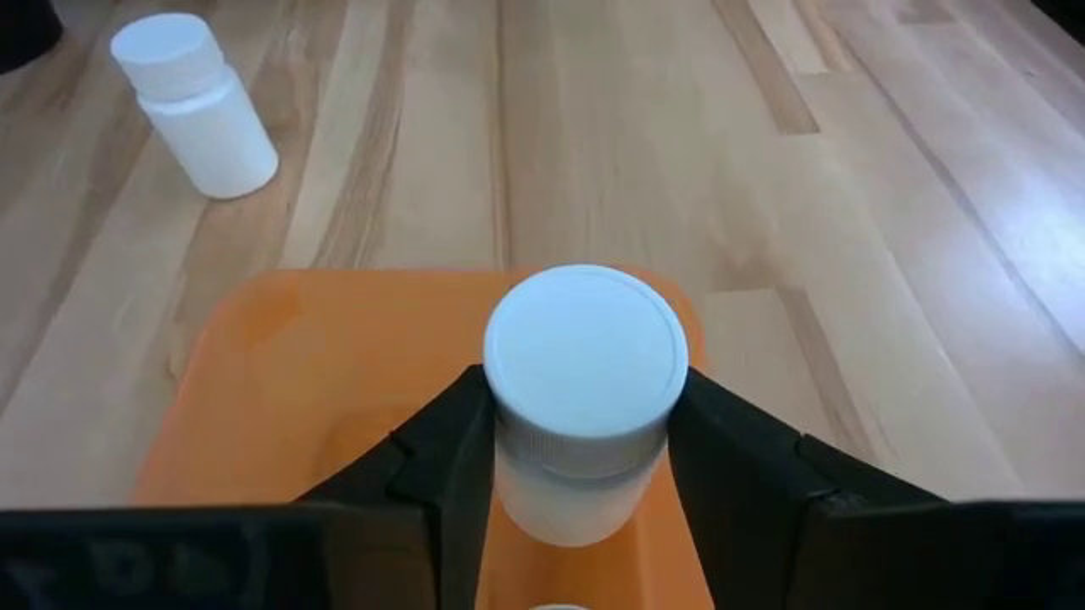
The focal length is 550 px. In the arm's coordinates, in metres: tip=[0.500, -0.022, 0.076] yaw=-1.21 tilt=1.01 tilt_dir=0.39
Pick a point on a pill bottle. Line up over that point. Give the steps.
Pill bottle: at (584, 399)
Going straight down, the gripper lands at: (591, 399)
Error right in the picture ≈ -0.002 m
Error up in the picture ≈ -0.011 m
Picture right, in the arm's axes = (cos(yaw), sin(yaw)) = (cos(-1.21), sin(-1.21)) = (0.353, -0.936)
Picture up, in the arm's axes = (-sin(yaw), cos(yaw)) = (0.936, 0.353)
Move = error right × picture right + error up × picture up = -0.002 × (0.353, -0.936) + (-0.011) × (0.936, 0.353) = (-0.011, -0.002) m
Goal = tip + move = (0.500, -0.022) + (-0.011, -0.002) = (0.489, -0.024) m
Length of the move = √((-0.011)² + (-0.002)²) = 0.011 m
Lined up to begin with (within 0.02 m)? 0.011 < 0.02, so yes
